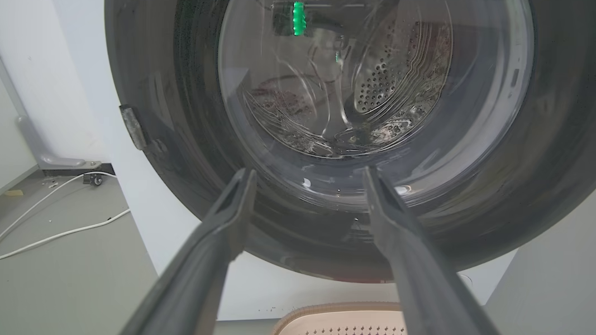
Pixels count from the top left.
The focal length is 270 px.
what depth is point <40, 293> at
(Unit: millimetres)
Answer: ~639 millimetres
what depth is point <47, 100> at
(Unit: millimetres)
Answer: ~906 millimetres
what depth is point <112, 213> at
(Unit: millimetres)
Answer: ~872 millimetres
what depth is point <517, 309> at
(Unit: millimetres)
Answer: ~543 millimetres
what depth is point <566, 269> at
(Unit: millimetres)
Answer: ~608 millimetres
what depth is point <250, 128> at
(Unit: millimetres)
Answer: ~351 millimetres
